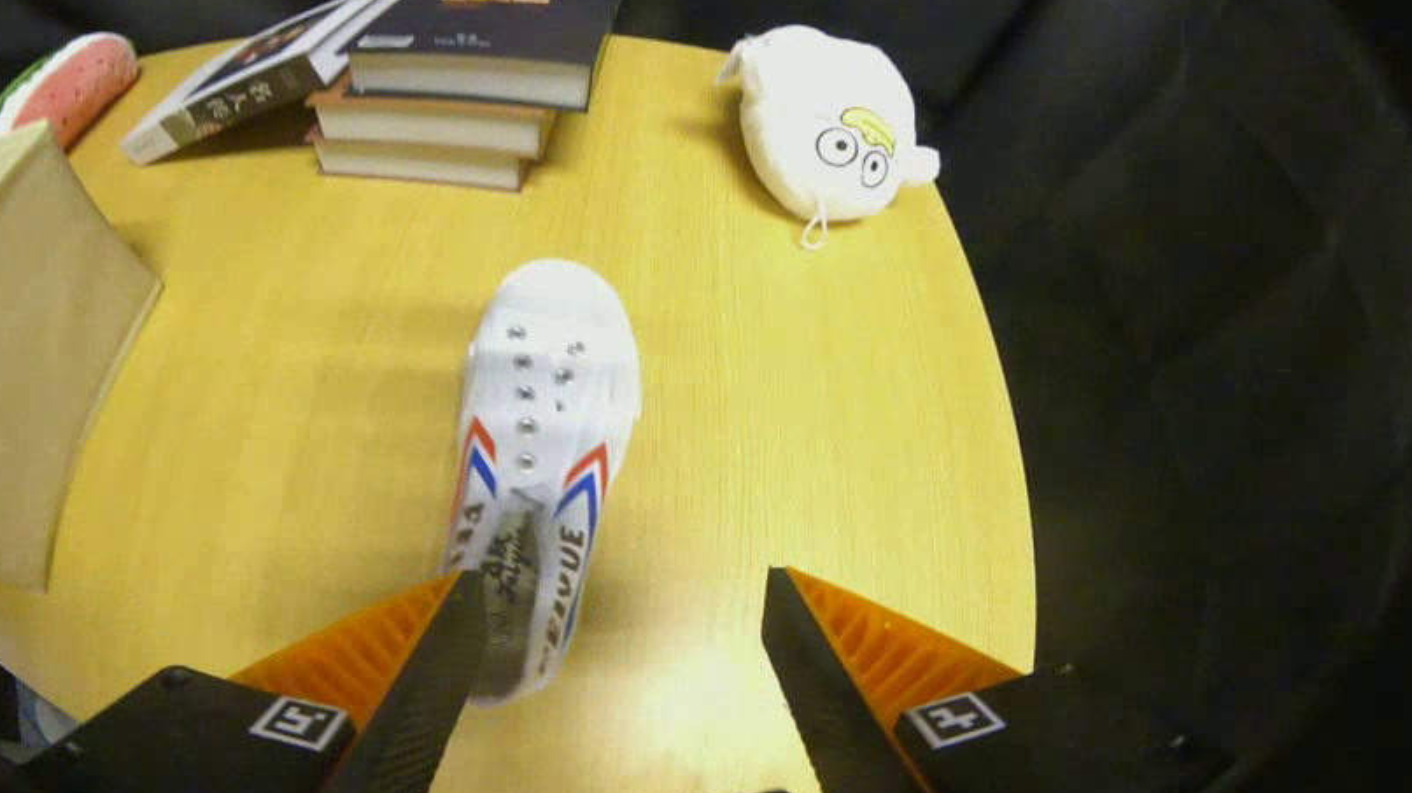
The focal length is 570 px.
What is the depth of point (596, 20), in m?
0.33
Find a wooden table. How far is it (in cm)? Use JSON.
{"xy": [829, 412], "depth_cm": 32.5}
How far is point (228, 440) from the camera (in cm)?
27.1
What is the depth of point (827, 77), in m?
0.34
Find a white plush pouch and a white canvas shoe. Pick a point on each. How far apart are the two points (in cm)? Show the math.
White plush pouch: pixel (829, 123), depth ≈ 34.7 cm
White canvas shoe: pixel (542, 412), depth ≈ 25.4 cm
Gap in the image plane ≈ 27.7 cm
Depth gap = 34.7 − 25.4 = 9.3 cm
Straight-line distance = √(gap in the image plane² + depth gap²) = √(27.7² + 9.3²) = 29.2 cm
